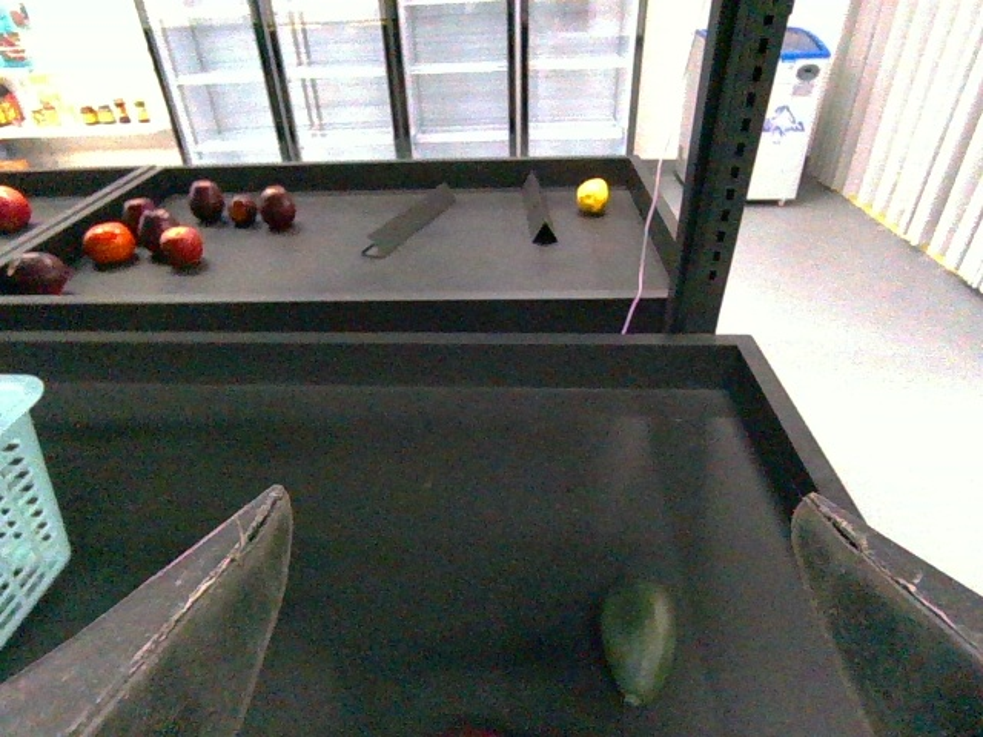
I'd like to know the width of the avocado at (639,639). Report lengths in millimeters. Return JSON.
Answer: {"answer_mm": 55}
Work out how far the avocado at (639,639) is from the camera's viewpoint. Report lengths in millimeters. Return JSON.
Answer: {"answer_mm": 463}
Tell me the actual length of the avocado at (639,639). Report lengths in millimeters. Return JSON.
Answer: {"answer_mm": 94}
